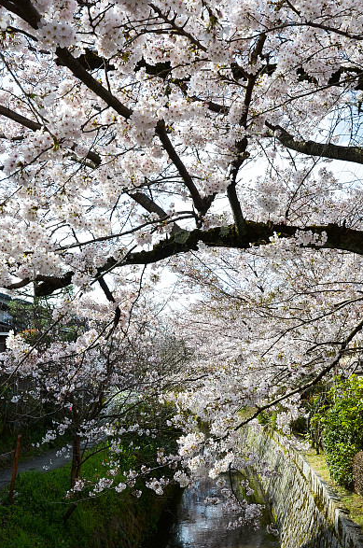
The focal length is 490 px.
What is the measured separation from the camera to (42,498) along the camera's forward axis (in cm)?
740

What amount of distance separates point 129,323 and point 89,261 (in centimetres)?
318

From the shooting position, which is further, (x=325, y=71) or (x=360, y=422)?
(x=360, y=422)

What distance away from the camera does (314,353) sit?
7.00 metres

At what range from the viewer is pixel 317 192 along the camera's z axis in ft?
17.2

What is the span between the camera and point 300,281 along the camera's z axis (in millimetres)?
8640

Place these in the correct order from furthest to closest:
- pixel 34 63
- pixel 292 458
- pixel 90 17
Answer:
pixel 292 458 > pixel 34 63 > pixel 90 17

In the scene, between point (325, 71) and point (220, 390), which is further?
point (220, 390)

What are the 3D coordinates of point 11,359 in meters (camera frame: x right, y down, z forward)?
(-3.82, 1.93, 11.02)

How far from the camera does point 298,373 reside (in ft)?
20.2

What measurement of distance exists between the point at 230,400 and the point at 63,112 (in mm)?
4837

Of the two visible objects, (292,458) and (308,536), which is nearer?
(308,536)

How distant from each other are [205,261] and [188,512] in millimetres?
6740

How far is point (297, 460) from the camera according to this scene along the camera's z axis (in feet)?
33.4

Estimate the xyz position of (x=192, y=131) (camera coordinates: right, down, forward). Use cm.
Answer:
(9, -114, 390)

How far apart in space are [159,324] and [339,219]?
8.44m

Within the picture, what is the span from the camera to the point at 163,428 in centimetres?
1191

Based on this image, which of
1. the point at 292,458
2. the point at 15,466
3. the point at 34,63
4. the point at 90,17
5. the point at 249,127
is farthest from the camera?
the point at 292,458

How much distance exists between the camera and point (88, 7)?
9.15ft

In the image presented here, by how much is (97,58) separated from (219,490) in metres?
12.6

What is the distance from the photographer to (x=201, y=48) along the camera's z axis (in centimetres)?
310

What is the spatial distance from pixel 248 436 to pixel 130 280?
12.3m

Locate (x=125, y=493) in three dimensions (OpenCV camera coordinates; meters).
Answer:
(-1.13, 4.43, 9.98)
